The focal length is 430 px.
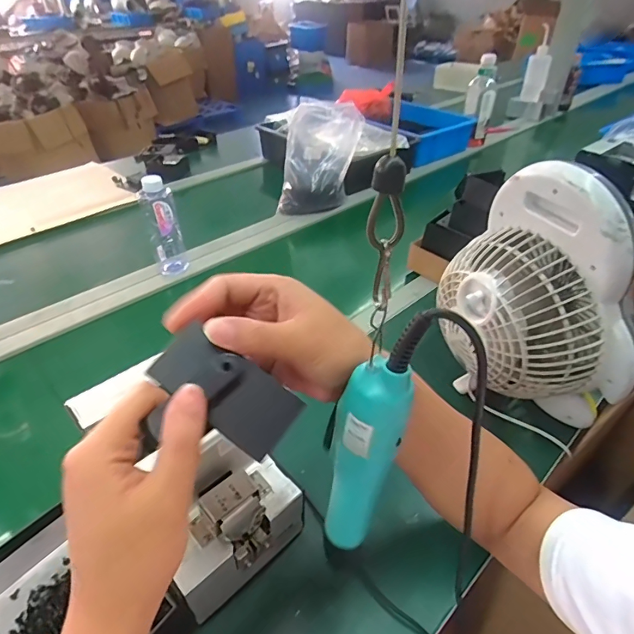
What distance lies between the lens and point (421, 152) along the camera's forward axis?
120.8 centimetres

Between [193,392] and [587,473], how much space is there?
0.88 m

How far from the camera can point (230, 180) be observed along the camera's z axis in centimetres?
141.4

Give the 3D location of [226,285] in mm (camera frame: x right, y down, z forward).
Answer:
(-55, -20, 265)

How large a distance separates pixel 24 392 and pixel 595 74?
7.745 ft

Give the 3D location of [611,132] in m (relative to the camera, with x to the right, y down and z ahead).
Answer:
(0.719, -0.452, 1.055)

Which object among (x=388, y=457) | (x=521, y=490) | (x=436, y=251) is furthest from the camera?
(x=436, y=251)

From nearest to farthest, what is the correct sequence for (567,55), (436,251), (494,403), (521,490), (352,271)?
1. (521,490)
2. (494,403)
3. (436,251)
4. (352,271)
5. (567,55)

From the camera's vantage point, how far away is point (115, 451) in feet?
0.68

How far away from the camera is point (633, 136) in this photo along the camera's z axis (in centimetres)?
98.3

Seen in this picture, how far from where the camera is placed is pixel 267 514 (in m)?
0.38

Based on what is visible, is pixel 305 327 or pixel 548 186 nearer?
pixel 305 327

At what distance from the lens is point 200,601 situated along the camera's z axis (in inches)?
14.29

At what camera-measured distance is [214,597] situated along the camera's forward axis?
366 mm

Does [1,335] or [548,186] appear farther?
[1,335]

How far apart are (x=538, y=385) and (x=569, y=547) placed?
0.652ft

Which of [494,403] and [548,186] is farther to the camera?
[494,403]

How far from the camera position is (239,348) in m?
0.24

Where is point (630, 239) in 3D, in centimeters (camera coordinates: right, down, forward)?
(28.4, -7.0, 39.2)

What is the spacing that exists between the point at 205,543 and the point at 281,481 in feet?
0.27

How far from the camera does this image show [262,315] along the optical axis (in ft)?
0.92

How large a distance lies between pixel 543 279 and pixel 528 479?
0.643 feet

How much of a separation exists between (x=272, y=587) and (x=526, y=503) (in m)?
0.24
